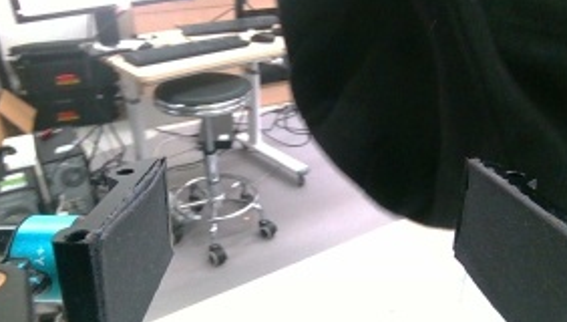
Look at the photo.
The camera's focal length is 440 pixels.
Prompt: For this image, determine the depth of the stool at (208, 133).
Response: roughly 150.1 cm

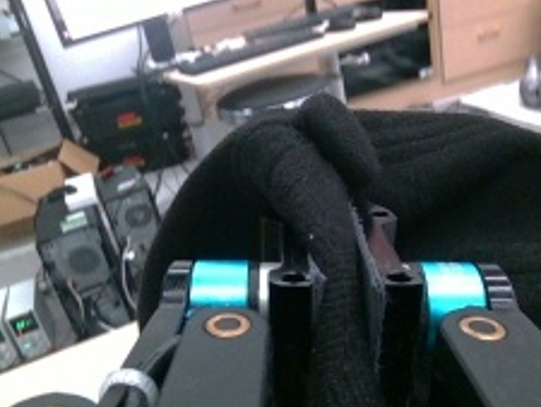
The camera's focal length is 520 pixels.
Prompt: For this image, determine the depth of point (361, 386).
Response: roughly 7.9 cm

